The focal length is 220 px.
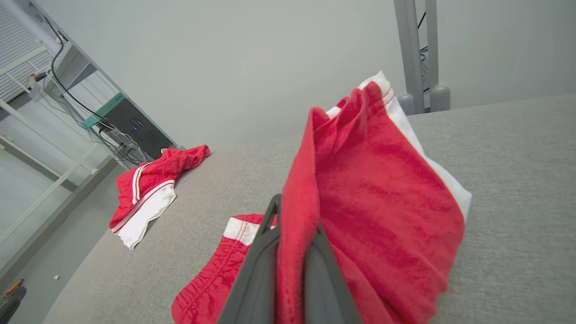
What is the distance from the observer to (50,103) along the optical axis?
3.910ft

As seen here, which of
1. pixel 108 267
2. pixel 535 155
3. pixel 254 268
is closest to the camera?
pixel 254 268

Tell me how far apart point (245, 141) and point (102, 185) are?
6.473ft

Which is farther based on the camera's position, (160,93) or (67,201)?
(67,201)

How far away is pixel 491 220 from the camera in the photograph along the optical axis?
0.519 feet

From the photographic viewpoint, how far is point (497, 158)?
0.190 meters

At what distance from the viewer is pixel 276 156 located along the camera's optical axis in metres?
0.360

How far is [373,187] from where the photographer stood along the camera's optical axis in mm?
120

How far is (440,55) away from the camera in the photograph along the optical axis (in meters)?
0.446

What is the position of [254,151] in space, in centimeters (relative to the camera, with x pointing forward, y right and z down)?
(41.4, -6.1, -5.3)

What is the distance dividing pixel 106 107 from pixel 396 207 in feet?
6.205

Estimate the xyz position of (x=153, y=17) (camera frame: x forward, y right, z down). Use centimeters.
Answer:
(58.1, -36.4, -44.2)

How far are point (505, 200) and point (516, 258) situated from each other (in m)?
0.048

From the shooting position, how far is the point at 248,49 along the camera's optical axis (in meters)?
0.568

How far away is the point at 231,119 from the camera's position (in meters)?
0.791

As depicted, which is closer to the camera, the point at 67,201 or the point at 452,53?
the point at 452,53

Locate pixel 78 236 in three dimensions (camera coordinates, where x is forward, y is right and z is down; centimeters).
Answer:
(159.2, -155.5, 41.6)

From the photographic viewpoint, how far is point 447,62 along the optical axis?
0.450 m

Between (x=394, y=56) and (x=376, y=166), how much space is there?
46.9 centimetres

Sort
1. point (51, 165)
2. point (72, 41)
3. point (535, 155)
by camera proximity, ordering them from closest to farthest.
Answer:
point (535, 155), point (72, 41), point (51, 165)

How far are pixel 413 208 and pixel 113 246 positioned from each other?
1.658 feet

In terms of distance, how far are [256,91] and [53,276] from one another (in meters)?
1.800

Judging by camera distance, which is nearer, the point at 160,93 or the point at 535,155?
the point at 535,155
